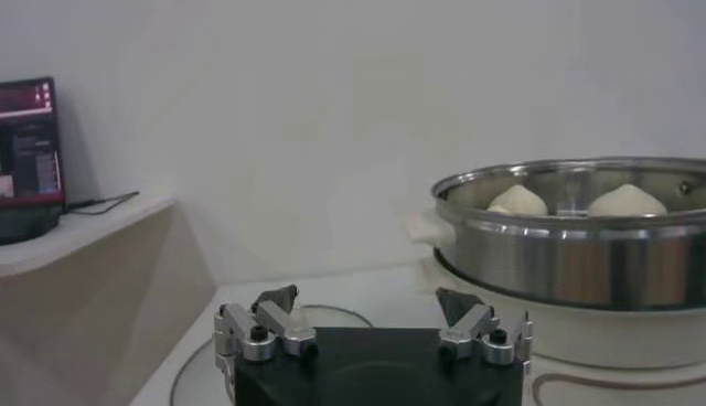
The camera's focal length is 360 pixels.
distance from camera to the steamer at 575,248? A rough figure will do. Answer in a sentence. Along the camera's viewing axis, the steamer at 575,248 is 28 cm out.
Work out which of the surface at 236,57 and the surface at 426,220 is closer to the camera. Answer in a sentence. Looking at the surface at 236,57 and the surface at 426,220, what sits nearer the lens is the surface at 426,220.
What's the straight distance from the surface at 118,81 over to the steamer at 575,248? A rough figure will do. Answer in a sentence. The estimated distance from the steamer at 575,248 to the surface at 118,81 is 80 cm.
